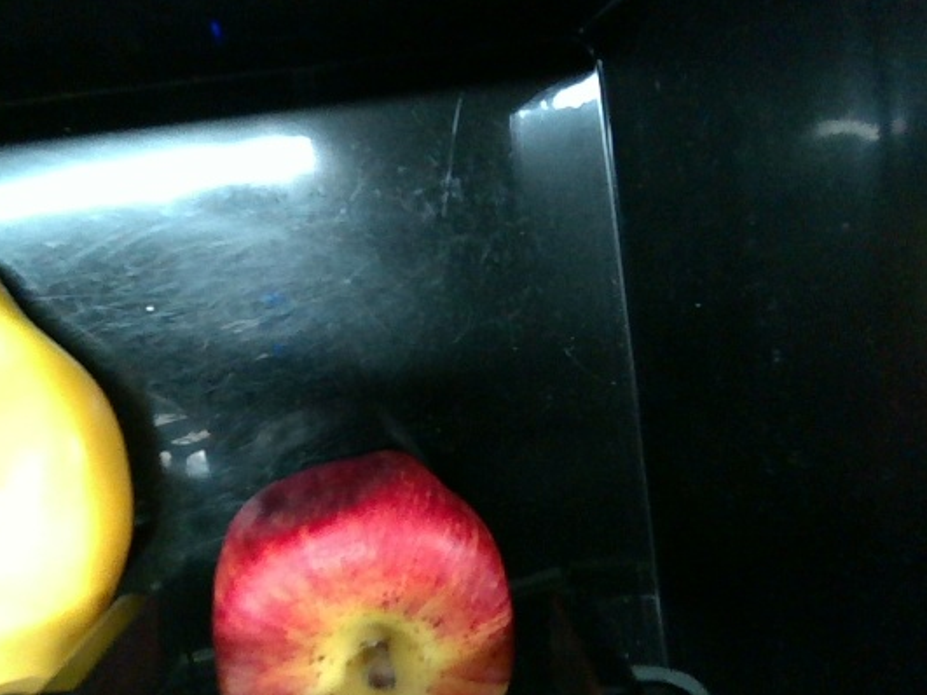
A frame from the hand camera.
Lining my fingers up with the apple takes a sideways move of 0.3 centimetres to the right.
